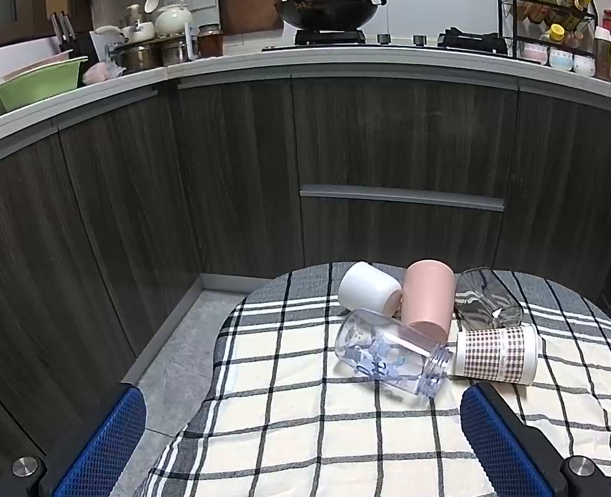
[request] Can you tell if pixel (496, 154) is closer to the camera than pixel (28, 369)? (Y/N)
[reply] N
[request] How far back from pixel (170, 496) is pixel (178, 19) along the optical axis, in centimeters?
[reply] approximately 98.4 cm
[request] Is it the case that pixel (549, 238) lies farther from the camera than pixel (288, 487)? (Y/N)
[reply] Y
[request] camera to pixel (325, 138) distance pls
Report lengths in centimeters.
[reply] approximately 100.6 cm
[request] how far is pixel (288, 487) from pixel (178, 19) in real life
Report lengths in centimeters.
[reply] approximately 158.2 cm
